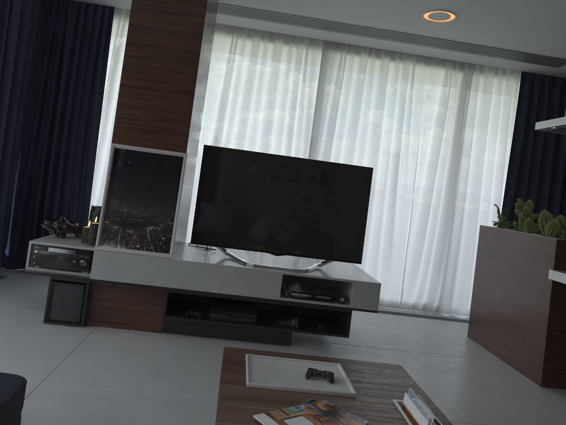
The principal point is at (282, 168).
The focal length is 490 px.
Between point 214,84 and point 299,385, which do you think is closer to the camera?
point 299,385

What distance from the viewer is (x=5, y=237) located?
14.6 feet

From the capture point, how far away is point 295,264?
365 centimetres

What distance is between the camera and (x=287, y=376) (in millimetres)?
1887

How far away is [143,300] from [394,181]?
2.73 m

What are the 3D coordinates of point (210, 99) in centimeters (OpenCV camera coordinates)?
(-71, -68, 480)

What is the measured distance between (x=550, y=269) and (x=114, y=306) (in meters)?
2.87

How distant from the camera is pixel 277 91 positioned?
490 centimetres

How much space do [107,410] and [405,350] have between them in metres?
2.23

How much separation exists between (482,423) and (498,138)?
10.7ft

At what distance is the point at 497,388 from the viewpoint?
3032 mm

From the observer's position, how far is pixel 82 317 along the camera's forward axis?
315 cm

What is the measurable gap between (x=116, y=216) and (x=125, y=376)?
1.06 metres

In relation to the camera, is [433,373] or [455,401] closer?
[455,401]

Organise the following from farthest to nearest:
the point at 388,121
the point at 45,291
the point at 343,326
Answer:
1. the point at 388,121
2. the point at 45,291
3. the point at 343,326

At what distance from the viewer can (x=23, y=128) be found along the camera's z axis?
4548 millimetres

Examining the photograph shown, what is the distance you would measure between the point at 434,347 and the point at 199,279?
6.23ft

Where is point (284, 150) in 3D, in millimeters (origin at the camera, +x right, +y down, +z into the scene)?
(19, -186, 4879)

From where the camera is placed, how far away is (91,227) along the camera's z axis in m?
3.30

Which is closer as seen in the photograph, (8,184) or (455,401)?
(455,401)

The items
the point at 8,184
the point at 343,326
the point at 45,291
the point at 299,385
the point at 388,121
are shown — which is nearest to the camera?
the point at 299,385

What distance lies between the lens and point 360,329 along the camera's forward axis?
398cm

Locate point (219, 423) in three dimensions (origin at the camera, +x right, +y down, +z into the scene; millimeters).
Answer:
(-191, 761, 1464)
